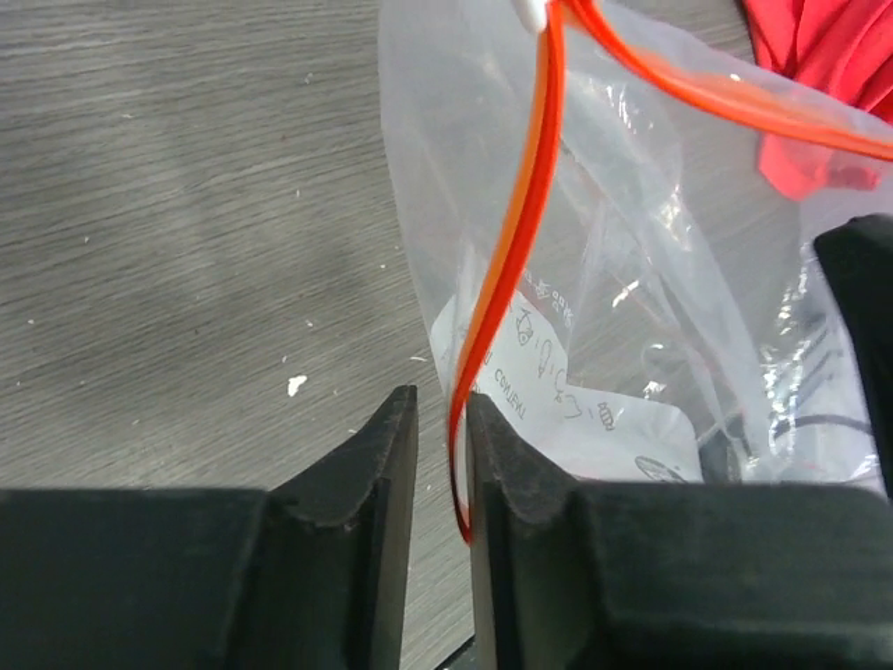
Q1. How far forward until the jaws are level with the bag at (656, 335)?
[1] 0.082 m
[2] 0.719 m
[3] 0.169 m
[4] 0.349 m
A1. [3]

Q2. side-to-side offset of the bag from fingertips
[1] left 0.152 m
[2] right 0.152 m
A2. [2]

